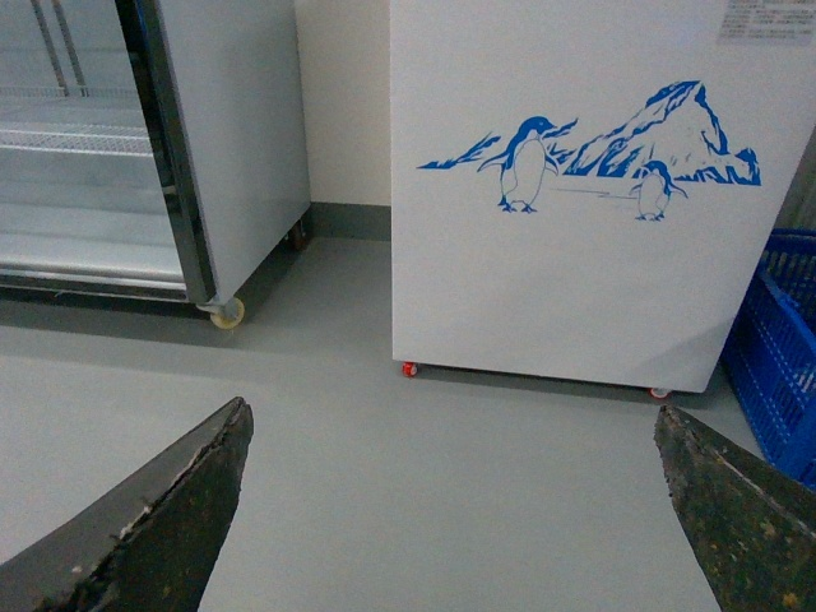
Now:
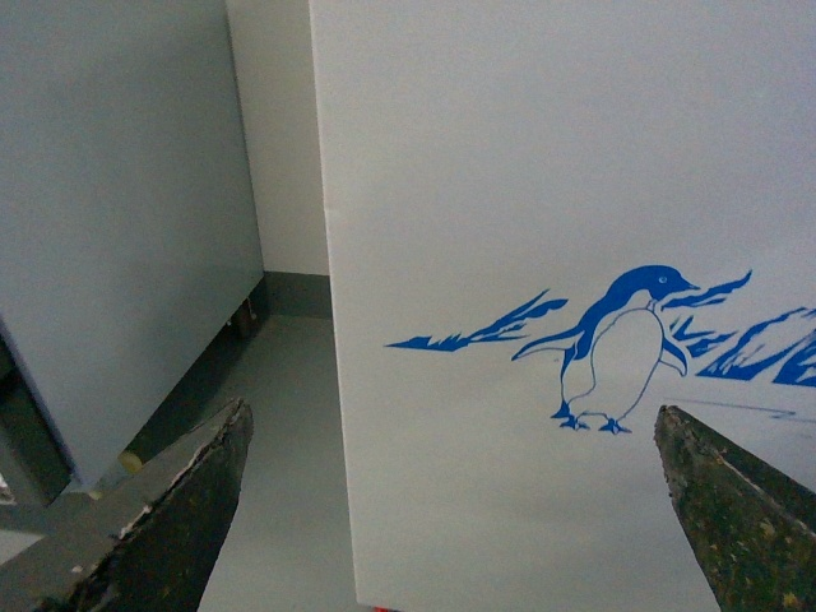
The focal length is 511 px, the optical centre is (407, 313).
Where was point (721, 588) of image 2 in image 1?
on the gripper
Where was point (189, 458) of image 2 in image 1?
on the gripper
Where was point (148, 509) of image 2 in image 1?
on the gripper
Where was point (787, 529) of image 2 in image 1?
on the gripper
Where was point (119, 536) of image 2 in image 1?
on the gripper
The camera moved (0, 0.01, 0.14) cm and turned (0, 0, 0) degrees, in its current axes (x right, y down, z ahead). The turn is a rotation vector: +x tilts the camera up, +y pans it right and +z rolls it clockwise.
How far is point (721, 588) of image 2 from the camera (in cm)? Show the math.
Match in image 1: it moves with the camera, so can't triangulate
Depth ≈ 8.1 cm
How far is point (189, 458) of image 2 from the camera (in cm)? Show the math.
Match in image 1: it moves with the camera, so can't triangulate
Depth ≈ 7.8 cm
